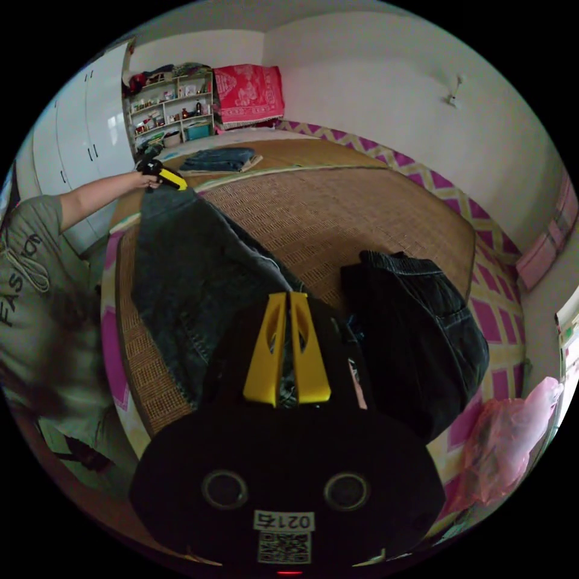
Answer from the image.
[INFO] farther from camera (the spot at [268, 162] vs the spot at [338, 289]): spot at [268, 162]
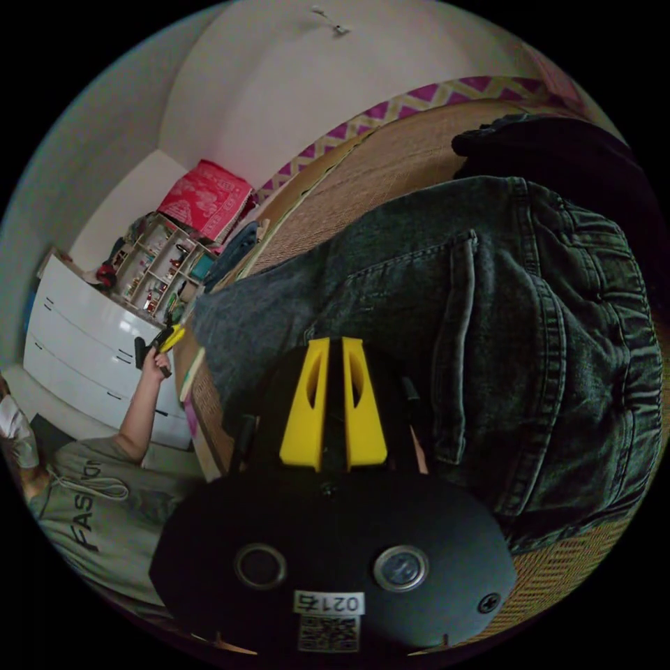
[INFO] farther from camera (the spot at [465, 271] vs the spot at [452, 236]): spot at [452, 236]
